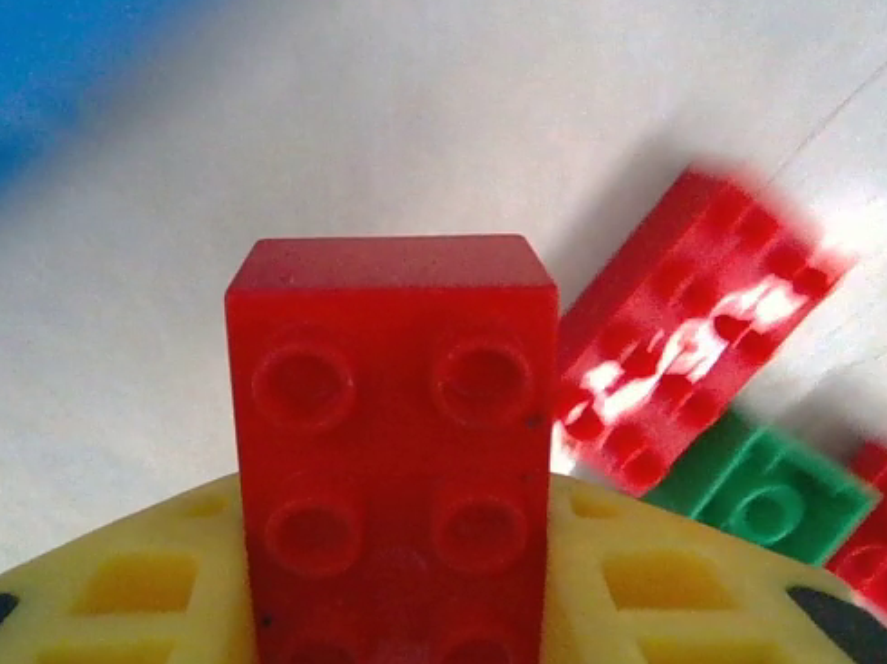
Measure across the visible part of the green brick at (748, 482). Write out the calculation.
Real size ≈ 3.6 cm
Edges: (684, 453), (852, 529)
Size in pixels = √((852 − 684)² + (529 − 453)²) = 184 px
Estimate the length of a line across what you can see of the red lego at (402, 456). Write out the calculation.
Real size ≈ 3.0 cm
Edges: (239, 456), (547, 456)
Size in pixels = 547 − 239 = 308 px
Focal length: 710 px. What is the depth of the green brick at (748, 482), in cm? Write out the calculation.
Distance = focal length × real size ÷ size in pixels = 710 × 3.6 ÷ 184 = 13.9 cm
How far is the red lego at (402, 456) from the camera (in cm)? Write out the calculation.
Distance = focal length × real size ÷ size in pixels = 710 × 3.0 ÷ 308 = 6.9 cm
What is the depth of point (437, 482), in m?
0.07
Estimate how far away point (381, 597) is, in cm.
7.2
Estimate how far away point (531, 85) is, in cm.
14.7
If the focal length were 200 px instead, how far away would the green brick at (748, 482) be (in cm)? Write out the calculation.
Distance = focal length × real size ÷ size in pixels = 200 × 3.6 ÷ 184 = 3.9 cm
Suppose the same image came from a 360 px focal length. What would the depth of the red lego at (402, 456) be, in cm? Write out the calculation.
Distance = focal length × real size ÷ size in pixels = 360 × 3.0 ÷ 308 = 3.5 cm
